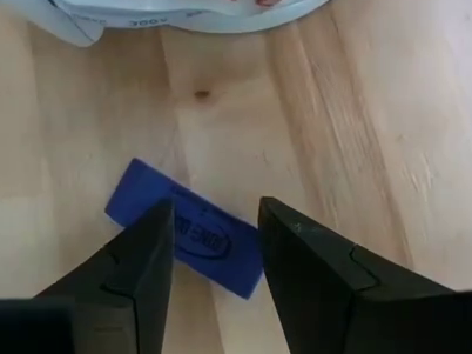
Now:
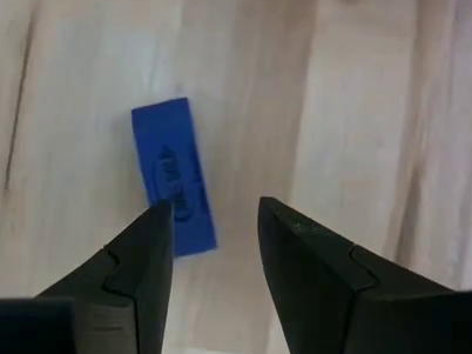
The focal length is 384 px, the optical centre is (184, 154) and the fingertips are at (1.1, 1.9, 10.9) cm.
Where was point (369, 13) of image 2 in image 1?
[231, 108]
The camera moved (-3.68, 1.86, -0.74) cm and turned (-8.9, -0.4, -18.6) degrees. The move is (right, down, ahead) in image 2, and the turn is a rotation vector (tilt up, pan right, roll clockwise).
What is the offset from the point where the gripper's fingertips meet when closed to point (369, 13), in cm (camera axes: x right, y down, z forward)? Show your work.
In image 1: (231, 108)
Lens distortion: small
Corrected for the turn = (231, 108) rotated by (8.9, 0.4, 18.6) degrees = (257, 65)
Parallax in x = 257 - 369 = -112 px
Pixels from centre = 257 - 184 = 73 px
Depth = (focal length * move right - pixels from centre * move ahead) / parallax = (384 * (-3.68) - 73 * (-0.74)) / (-112) = (-1413.12 - (-54.02)) / (-112) = -1359.1 / (-112) = 12.1 cm
Right of the camera = (x - centre x) * depth / focal length = (369 - 184) * 12.1 / 384 = 5.8 cm
Down from the camera = (y - centre y) * depth / focal length = (13 - 154) * 12.1 / 384 = -4.4 cm
Offset = (right, down, depth) - fingertips = (5.8, -4.4, 12.1) - (1.1, 1.9, 10.9) = (4.7, -6.3, 1.2) cm
Between the fingers? no
